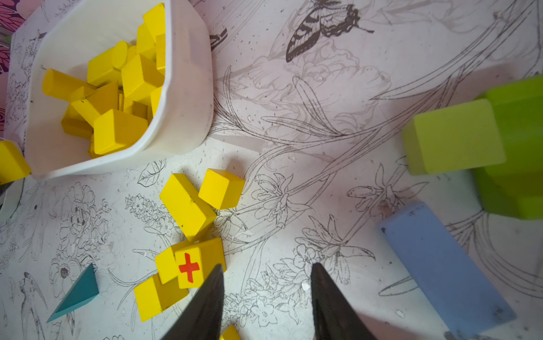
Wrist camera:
Would the NumPy slice img[:, img.shape[1] // 2:] include the red cross?
No
Which fits the blank to make this false, farther from or closer to: 'the blue block at (472, 308) is ___ the camera than the red cross'?
Farther from
Splitting the image down the middle and listing items per half, on which half's list, right or left, does the red cross not appear?
Right
If x were measured rightward from the left edge, which of the blue block at (472, 308) and the image centre would have the higher x, the centre or the object?
The object
After an up-down flip of the picture, where would the blue block at (472, 308) sit relative to the yellow cube at (221, 189): left or right?
Right
